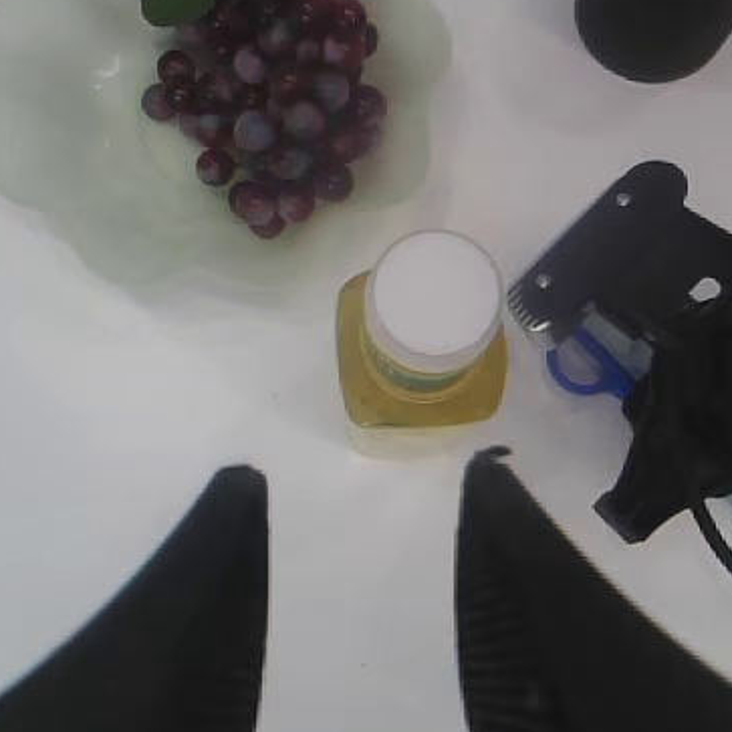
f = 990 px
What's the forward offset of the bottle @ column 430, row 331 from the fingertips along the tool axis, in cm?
15.3 centimeters
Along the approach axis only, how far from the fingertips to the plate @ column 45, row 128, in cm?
36.9 centimeters
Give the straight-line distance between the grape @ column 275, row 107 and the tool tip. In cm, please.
33.6 centimeters
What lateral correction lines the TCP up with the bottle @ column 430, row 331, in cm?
2.1 centimeters to the right
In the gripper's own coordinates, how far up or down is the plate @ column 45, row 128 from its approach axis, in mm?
33 millimeters down
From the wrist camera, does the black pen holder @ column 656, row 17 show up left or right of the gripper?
Right
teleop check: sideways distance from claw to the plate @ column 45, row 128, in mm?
149 millimeters to the left
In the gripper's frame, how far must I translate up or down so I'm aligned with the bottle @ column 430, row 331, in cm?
4.2 centimeters down
